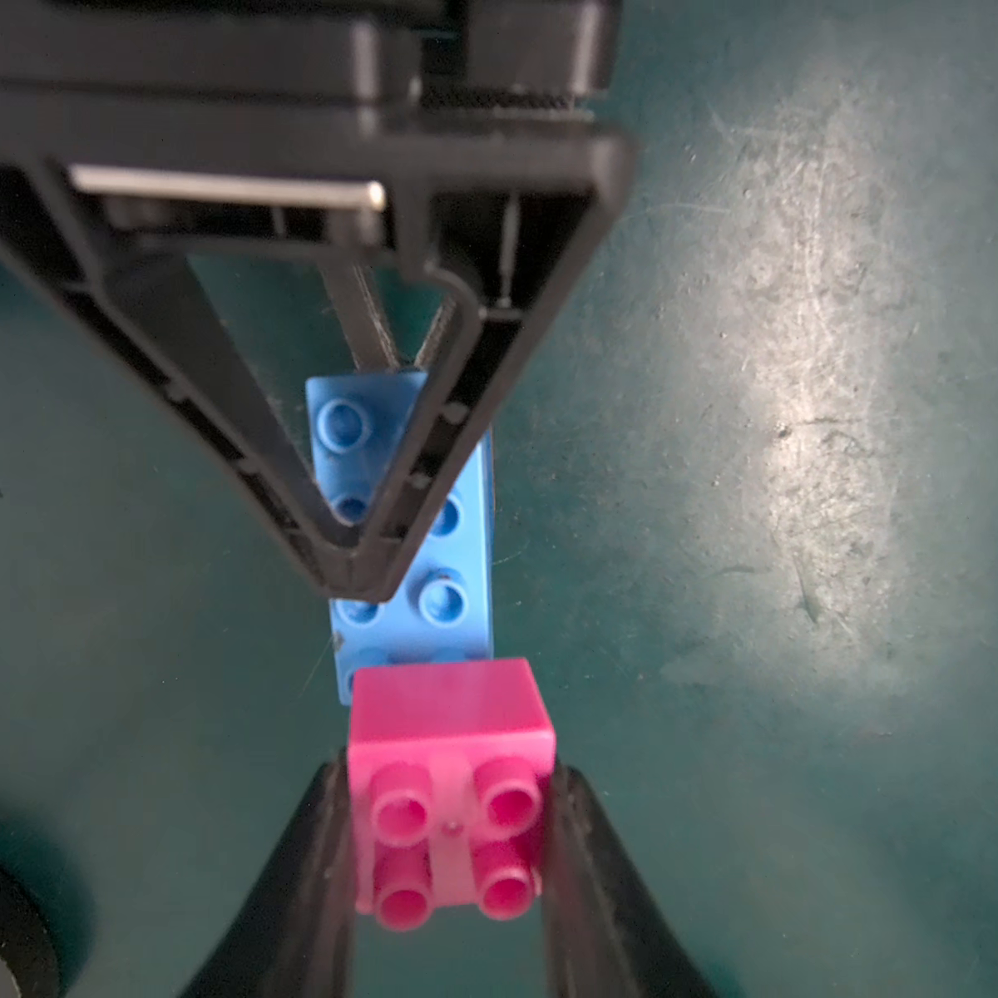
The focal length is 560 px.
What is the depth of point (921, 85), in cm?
14.6
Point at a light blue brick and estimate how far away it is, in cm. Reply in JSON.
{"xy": [432, 625], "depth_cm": 10.2}
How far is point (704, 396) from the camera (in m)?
0.17
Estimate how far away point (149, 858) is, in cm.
22.4
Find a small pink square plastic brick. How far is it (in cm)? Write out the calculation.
Pixel: (454, 739)
Opposite edges: (446, 664), (460, 904)
Size in pixels = sqrt((460 - 446)**2 + (904 - 664)**2) = 240 px
Real size ~ 3.3 cm
Distance from the camera = focal length * real size / size in pixels = 560 * 3.3 / 240 = 7.7 cm
